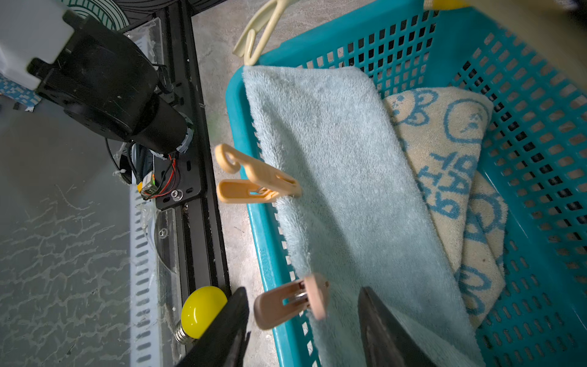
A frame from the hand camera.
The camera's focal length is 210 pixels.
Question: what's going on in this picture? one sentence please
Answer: a gripper is reaching over a plastic basket with towels in it and clothespins clipped along its edge, with some robot hardware off to the left.

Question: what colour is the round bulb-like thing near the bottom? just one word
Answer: yellow

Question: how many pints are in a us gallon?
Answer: there are 8 pints in a us gallon.

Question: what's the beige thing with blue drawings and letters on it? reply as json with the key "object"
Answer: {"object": "towel"}

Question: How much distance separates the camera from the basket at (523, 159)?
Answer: The basket at (523, 159) sits about 0.192 m away.

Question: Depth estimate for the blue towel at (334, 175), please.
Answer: Its depth is about 0.175 m.

